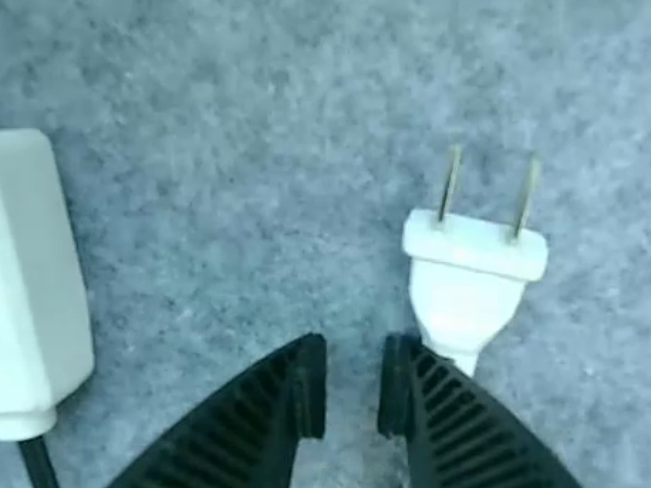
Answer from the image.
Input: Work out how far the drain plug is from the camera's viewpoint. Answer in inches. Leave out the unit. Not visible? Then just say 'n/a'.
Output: n/a
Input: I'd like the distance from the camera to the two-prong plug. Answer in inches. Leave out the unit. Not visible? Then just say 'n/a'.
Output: 4.2
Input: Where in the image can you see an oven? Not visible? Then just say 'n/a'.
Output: n/a
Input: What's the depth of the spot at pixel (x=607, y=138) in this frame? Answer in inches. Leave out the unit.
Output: 4.2
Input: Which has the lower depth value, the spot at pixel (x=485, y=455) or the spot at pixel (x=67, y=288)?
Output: spot at pixel (x=485, y=455)
